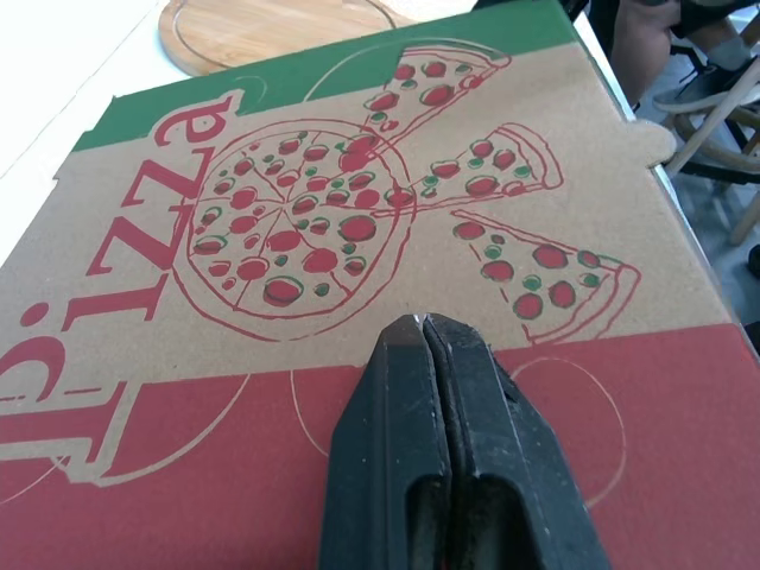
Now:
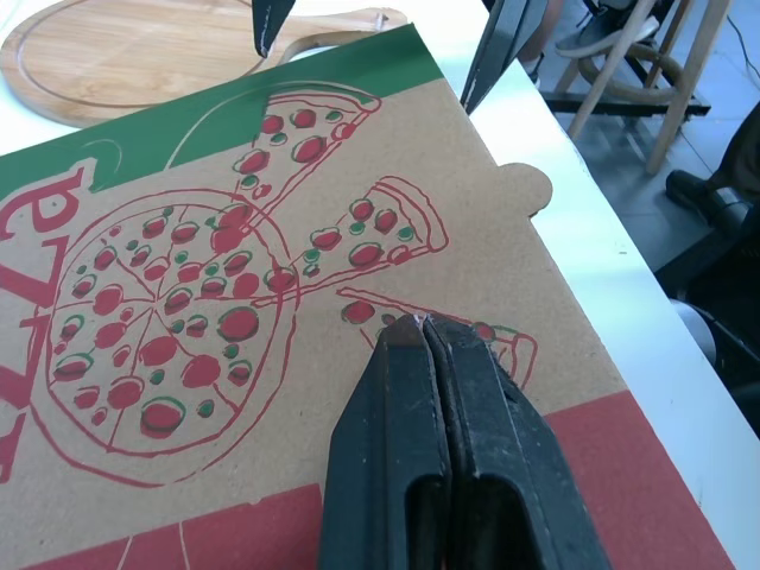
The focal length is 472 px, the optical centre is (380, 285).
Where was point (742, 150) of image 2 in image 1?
out of view
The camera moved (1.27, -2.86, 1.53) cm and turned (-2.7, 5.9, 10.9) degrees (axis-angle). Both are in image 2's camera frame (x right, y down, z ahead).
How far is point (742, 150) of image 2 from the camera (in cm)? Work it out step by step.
In image 1: out of view, so can't triangulate
Depth ≈ 102.3 cm
